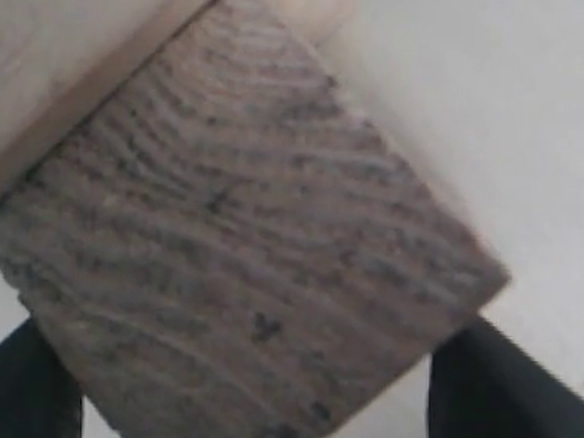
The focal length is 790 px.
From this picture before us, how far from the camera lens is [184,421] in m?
0.09

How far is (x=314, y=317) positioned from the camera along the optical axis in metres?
0.09

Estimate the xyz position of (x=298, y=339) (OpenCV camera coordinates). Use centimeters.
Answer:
(0.1, 1.4, 9.2)

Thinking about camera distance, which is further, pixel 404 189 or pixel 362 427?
pixel 362 427

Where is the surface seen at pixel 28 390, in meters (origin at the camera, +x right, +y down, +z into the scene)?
(-0.031, 0.020, 0.094)

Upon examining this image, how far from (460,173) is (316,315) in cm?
5.7

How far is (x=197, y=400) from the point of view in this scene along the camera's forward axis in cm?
9.4

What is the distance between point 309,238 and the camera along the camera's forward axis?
0.09 metres

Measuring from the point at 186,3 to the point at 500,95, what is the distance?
70 mm

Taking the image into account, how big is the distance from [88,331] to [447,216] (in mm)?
45

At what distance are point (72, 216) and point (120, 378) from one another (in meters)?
0.02

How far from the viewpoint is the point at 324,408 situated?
0.09m

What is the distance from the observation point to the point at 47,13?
84 millimetres

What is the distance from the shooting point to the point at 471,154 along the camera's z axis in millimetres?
138

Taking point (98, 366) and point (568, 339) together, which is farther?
point (568, 339)

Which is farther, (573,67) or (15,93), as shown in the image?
(573,67)

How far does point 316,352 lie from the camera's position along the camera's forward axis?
92 mm

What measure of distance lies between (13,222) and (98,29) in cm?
2.9

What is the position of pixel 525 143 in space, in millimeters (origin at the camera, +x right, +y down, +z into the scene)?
(40, -13, 136)

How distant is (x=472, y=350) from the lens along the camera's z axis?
105mm

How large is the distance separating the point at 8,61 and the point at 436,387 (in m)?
0.08
